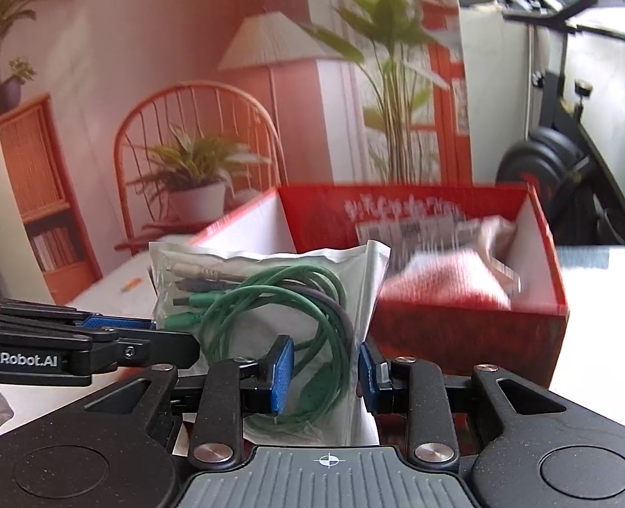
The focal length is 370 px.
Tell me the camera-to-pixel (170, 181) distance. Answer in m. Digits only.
0.858

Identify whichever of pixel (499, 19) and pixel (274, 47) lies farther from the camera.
pixel (499, 19)

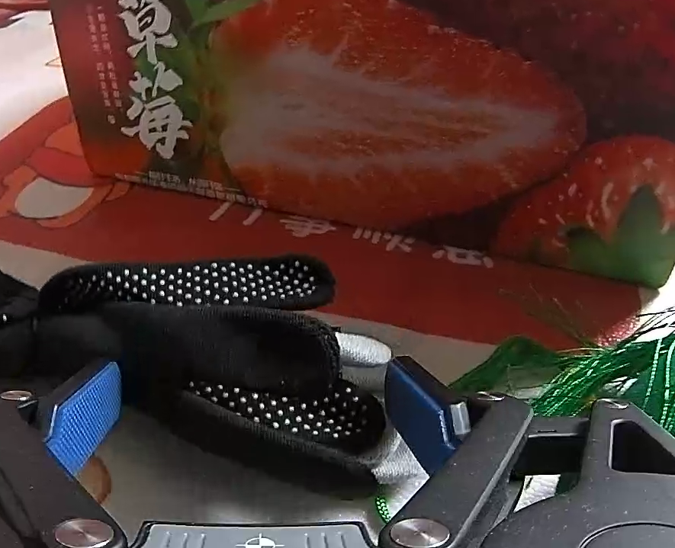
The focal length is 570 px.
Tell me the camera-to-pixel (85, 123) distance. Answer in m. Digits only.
0.274

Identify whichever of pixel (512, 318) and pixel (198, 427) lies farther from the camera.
pixel (512, 318)

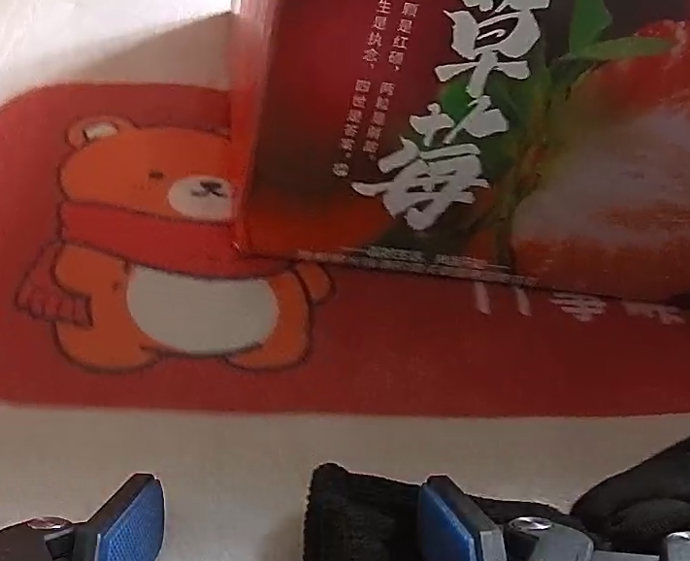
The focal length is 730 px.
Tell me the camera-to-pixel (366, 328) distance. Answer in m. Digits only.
0.233

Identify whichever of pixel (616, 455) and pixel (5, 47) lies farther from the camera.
pixel (5, 47)

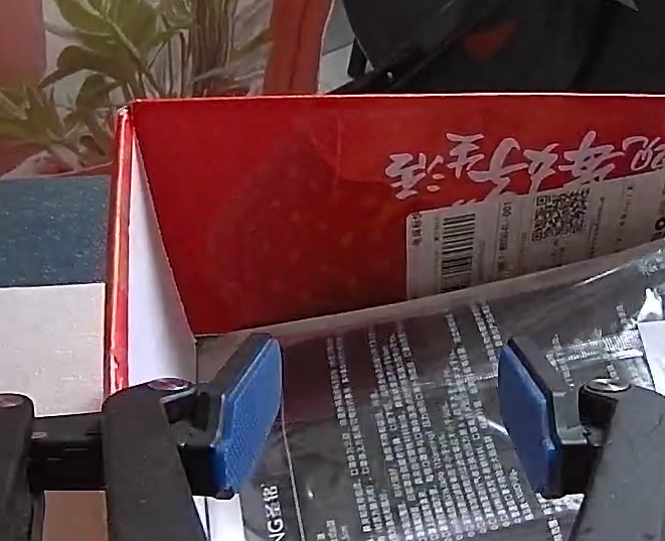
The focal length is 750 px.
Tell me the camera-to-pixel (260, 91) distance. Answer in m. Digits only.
0.904

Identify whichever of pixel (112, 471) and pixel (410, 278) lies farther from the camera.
pixel (410, 278)

